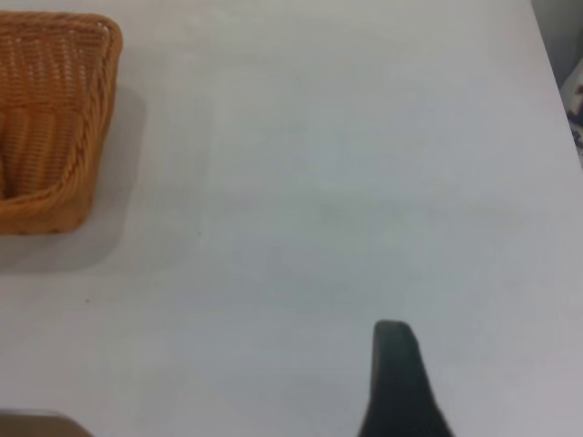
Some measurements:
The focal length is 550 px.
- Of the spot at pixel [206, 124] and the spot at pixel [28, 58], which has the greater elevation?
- It's the spot at pixel [28, 58].
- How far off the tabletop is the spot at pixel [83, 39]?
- It's 7.1 centimeters up.
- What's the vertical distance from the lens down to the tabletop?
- The camera is at 41.8 centimeters.
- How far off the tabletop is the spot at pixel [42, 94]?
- Its height is 1.9 centimeters.
